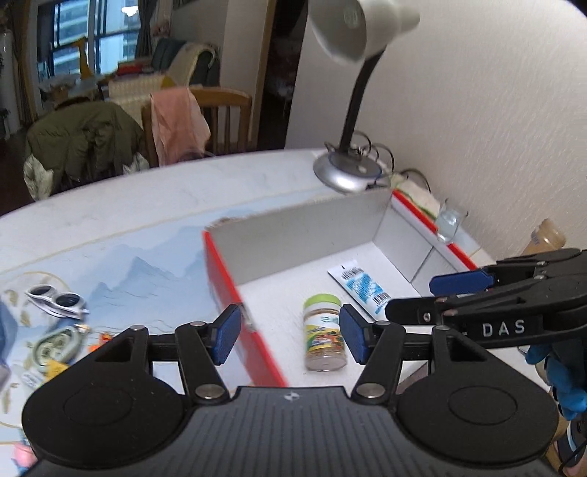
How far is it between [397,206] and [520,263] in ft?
0.802

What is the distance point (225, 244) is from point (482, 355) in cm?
26.8

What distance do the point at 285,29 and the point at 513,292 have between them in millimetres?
4894

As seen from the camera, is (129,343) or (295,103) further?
(295,103)

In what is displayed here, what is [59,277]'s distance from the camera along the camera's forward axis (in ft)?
1.006

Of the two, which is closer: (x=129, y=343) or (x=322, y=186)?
(x=129, y=343)

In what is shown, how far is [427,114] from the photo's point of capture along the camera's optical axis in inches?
23.91

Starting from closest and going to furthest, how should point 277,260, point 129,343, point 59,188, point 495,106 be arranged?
point 129,343 → point 277,260 → point 495,106 → point 59,188

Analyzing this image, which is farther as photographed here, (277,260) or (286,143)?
(286,143)

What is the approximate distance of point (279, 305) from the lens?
1.141 ft

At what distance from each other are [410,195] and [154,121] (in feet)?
3.043

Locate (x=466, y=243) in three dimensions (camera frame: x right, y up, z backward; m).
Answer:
(0.387, 0.003, -0.517)

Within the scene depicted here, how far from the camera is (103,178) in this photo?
102.6cm

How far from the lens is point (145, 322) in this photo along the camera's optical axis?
29.8cm

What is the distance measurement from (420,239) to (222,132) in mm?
1148

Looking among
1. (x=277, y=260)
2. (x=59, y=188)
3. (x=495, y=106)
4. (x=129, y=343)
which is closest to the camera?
(x=129, y=343)

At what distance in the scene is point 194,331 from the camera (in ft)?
0.307

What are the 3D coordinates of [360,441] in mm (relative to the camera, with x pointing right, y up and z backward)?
(14, -39, -43)

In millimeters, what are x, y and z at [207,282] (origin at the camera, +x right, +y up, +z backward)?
(-112, -51, -358)

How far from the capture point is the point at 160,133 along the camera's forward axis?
933mm

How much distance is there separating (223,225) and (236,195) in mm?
241

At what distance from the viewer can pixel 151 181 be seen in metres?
0.501

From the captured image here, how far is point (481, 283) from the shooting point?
0.175m
